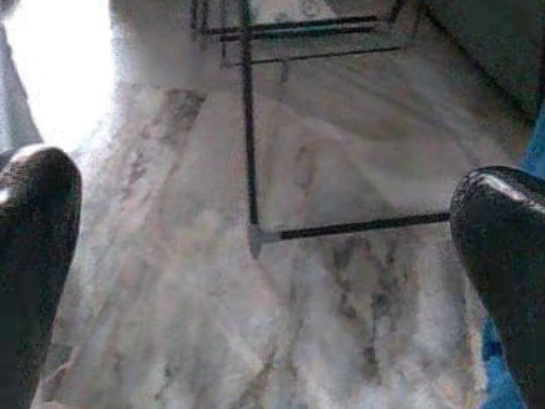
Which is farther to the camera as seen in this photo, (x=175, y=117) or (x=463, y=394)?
(x=175, y=117)

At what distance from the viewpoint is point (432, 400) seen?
35.76 inches

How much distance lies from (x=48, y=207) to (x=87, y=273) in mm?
995

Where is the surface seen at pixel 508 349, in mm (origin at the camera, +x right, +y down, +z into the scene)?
(35, 21, 93)

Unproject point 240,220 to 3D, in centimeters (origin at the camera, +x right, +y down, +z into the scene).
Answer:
(-6.3, 2.9, 113.9)

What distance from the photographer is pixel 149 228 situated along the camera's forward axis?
3.652 feet

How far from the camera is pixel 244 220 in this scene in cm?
113.9

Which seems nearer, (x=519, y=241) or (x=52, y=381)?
(x=519, y=241)

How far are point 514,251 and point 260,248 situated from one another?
1.002m

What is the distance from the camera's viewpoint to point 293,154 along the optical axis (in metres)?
1.278

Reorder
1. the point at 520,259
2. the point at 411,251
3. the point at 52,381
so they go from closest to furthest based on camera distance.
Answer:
the point at 520,259 → the point at 52,381 → the point at 411,251

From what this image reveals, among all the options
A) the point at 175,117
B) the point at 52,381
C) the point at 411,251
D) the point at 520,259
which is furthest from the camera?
the point at 175,117

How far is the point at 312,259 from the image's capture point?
3.546ft

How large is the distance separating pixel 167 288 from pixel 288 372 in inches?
9.70

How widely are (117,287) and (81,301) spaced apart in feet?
0.204

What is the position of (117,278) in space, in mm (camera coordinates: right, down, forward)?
(-266, 125, 1025)

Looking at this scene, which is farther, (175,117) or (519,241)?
(175,117)

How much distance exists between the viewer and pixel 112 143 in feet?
4.201

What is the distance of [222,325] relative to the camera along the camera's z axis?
97.2 centimetres

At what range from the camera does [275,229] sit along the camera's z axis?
44.39 inches

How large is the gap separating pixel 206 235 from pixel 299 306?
0.724 feet

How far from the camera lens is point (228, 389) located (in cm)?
89.9

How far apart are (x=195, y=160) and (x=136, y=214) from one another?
19.2 cm
